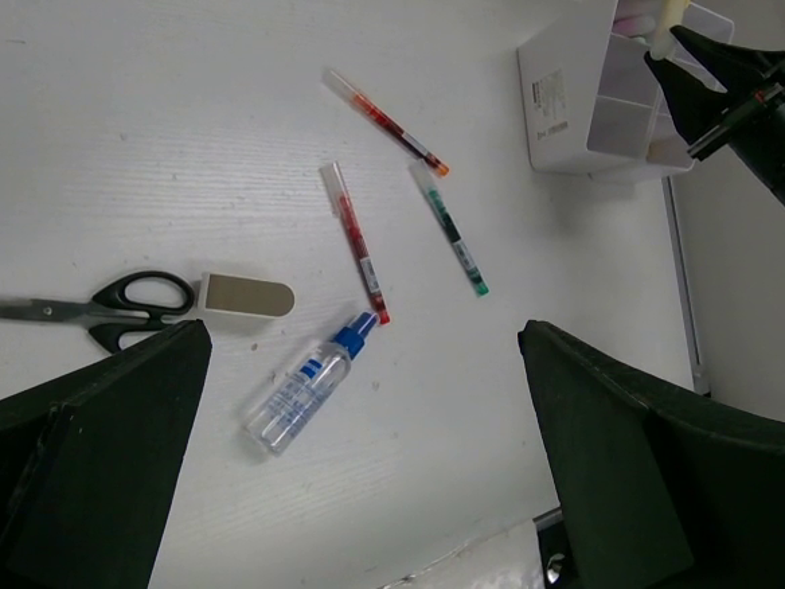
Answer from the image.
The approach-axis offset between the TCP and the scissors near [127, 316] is 4.5 inches.
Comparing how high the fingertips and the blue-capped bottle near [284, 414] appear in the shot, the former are higher.
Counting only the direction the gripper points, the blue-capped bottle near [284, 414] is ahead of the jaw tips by 2.9 inches.
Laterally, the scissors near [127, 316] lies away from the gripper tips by 6.5 inches left.
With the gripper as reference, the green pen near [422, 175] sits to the right.
